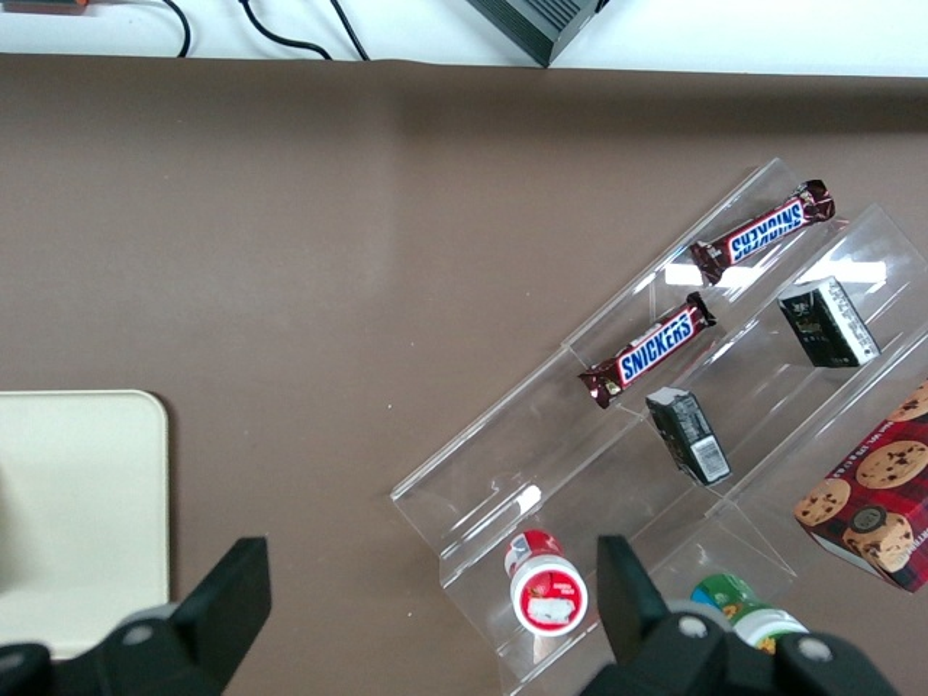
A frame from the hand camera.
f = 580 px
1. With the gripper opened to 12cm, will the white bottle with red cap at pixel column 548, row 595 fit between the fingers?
yes
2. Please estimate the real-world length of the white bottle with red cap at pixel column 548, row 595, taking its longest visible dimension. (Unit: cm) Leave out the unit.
7.8
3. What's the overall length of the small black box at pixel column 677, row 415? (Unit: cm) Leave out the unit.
8.2
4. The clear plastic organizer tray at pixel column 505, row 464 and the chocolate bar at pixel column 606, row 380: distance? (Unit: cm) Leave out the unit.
14.7
